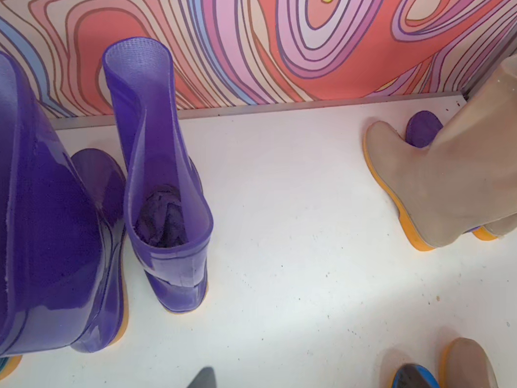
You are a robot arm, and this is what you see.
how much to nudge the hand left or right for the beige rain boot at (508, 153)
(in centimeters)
22.9 to the right
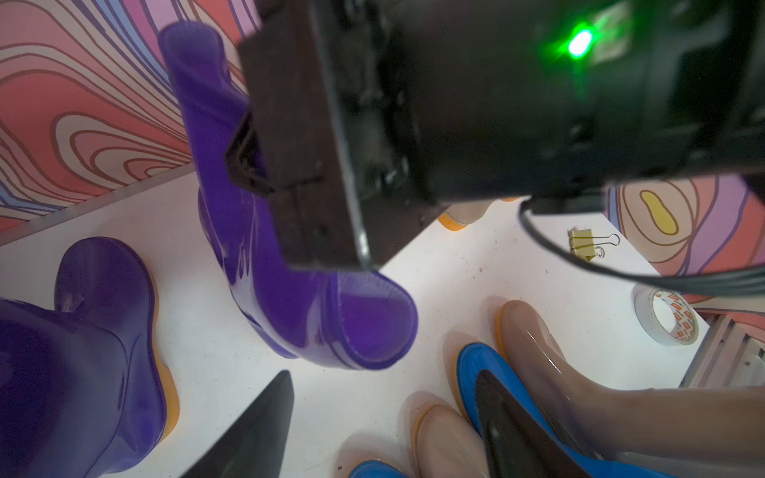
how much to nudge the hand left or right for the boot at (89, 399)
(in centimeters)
22.0 to the left
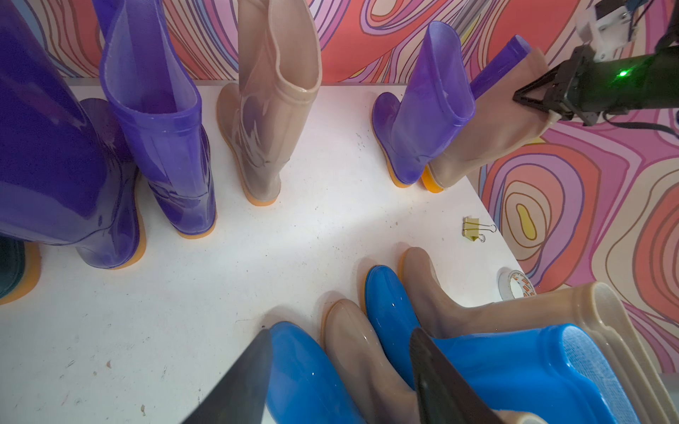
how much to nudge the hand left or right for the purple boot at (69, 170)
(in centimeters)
20.4 to the left
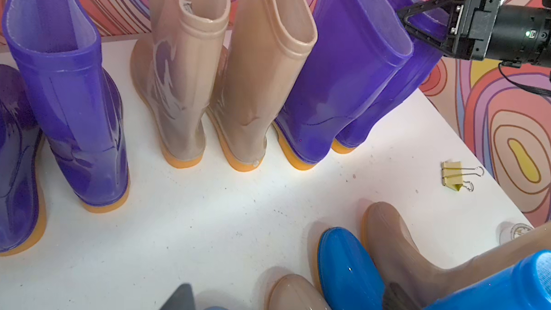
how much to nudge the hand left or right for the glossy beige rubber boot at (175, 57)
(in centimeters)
10.4 to the left
